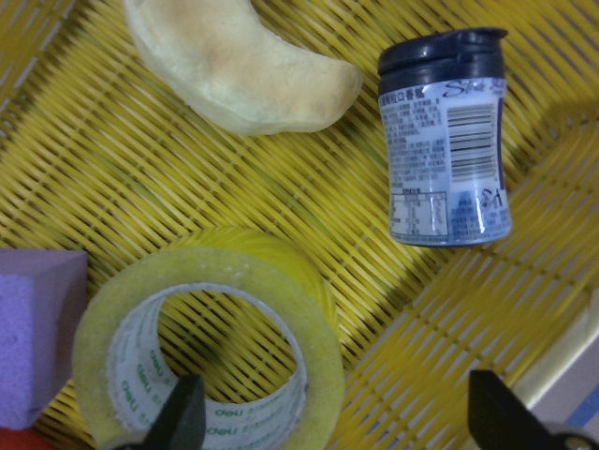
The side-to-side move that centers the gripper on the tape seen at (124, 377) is 88 mm to the left.
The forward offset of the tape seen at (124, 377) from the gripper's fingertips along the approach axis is 24 mm.
